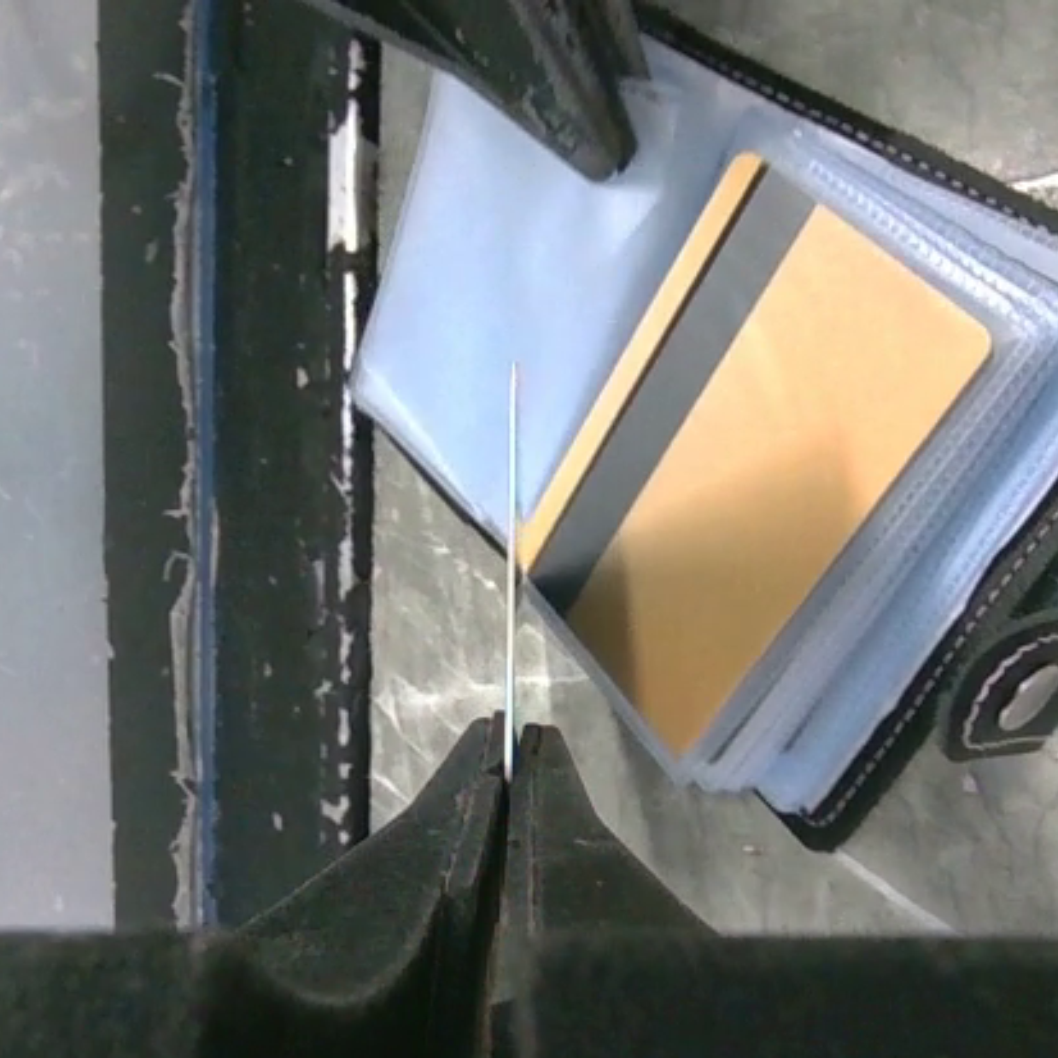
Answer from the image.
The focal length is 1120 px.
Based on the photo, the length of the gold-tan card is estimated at 8 cm.
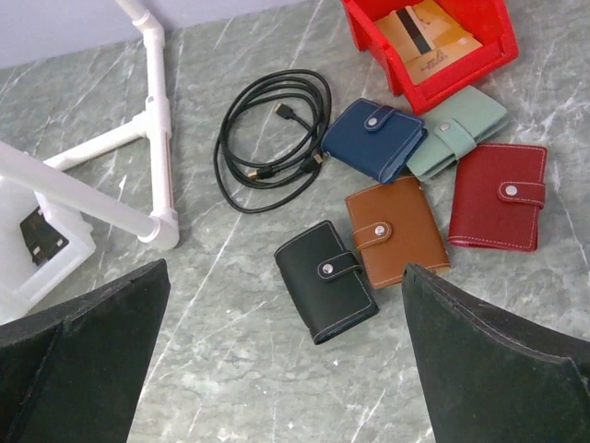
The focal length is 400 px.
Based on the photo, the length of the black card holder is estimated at 11 cm.
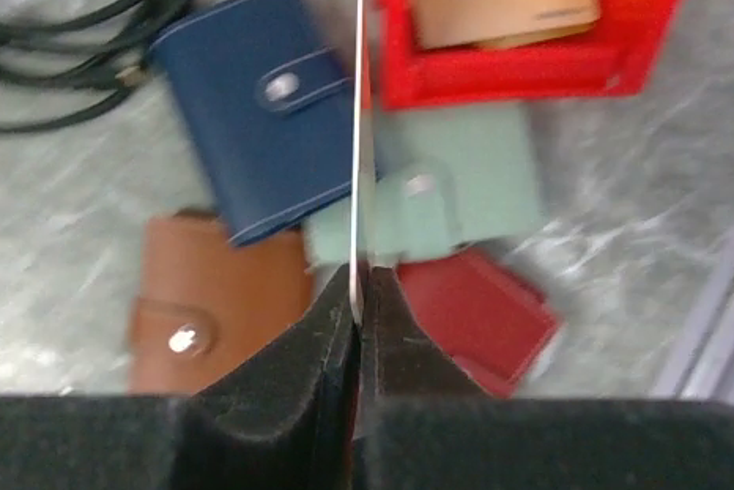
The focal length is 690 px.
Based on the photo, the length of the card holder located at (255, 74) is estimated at 10 cm.
